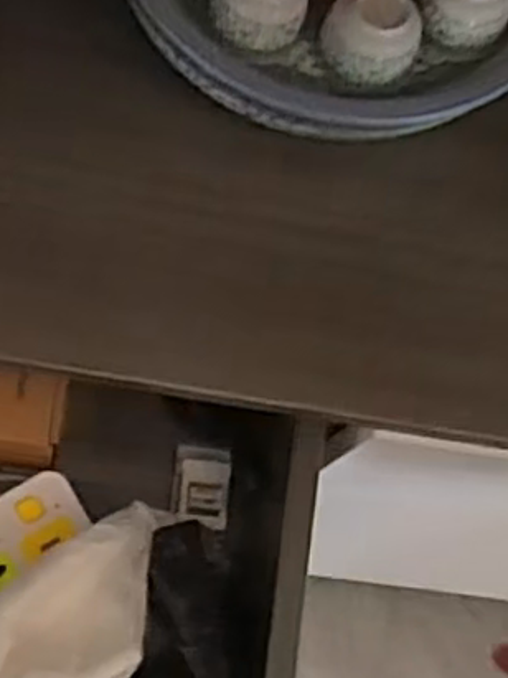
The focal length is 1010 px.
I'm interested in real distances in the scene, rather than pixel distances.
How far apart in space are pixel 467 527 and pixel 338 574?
0.656 ft

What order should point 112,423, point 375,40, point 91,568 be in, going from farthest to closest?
1. point 112,423
2. point 91,568
3. point 375,40

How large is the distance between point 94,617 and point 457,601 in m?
1.128

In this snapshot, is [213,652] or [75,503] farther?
[75,503]

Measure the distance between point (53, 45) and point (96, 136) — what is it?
4.8cm

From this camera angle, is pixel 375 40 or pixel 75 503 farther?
pixel 75 503

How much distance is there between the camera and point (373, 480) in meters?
1.543

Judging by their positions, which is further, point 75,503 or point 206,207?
point 75,503

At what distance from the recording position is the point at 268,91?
0.519 meters

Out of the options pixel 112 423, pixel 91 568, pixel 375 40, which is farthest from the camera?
pixel 112 423

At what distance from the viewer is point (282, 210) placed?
1.714 feet

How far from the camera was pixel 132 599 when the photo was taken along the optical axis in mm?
554

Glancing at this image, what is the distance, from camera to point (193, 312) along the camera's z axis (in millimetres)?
527

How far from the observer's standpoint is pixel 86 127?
0.521 metres

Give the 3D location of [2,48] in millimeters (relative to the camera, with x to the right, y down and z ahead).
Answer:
(-126, -143, 522)

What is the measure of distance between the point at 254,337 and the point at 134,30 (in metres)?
0.160

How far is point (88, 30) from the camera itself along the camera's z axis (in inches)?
20.55

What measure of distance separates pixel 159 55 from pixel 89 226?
88 mm

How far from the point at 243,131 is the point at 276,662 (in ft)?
0.898

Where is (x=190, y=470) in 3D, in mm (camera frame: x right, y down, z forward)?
(-41, 85, 654)

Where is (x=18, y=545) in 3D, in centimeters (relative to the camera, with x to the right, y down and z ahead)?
(-14.2, 12.4, 59.4)

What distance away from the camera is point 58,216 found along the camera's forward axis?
0.521m

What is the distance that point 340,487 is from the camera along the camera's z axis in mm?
1482
